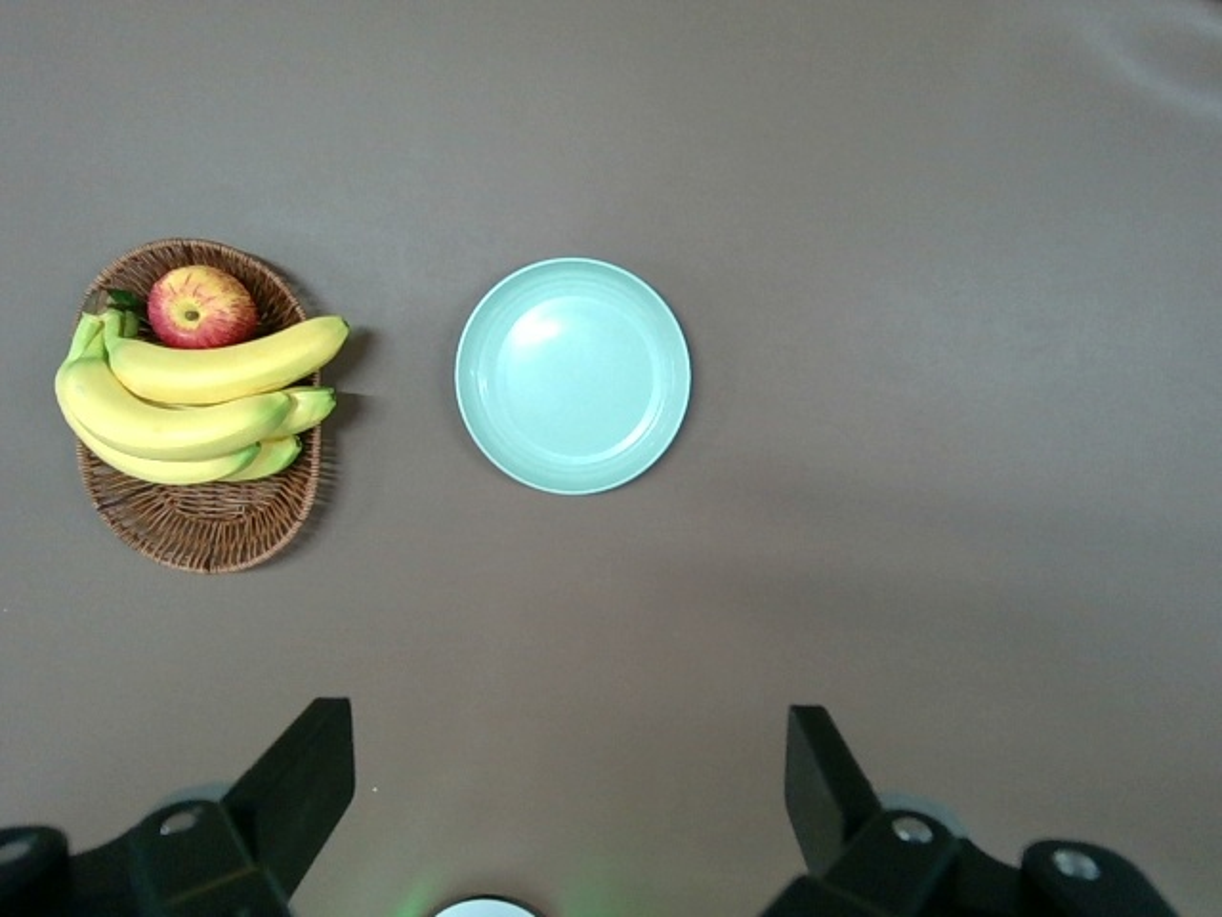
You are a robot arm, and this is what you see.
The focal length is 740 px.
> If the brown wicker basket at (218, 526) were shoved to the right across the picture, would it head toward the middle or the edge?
The middle.
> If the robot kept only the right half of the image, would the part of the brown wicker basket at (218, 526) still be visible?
No.
